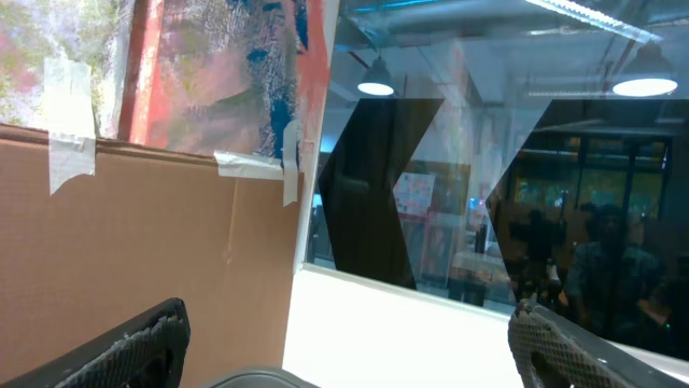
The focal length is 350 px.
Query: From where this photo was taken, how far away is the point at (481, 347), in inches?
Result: 26.7 inches
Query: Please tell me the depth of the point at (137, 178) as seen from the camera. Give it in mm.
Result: 507 millimeters
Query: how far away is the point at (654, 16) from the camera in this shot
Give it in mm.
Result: 579 millimeters
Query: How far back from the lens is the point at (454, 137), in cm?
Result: 73.3 centimeters
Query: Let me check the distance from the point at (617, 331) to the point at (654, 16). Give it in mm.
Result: 534 millimeters
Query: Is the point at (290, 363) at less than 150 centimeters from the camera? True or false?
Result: true
